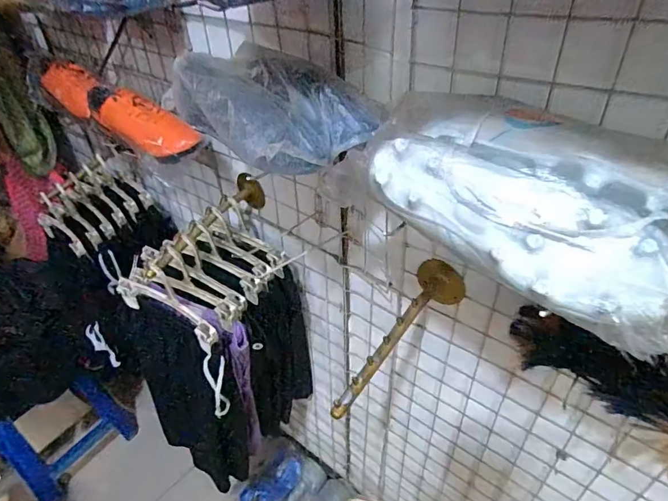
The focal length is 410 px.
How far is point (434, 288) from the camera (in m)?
0.50
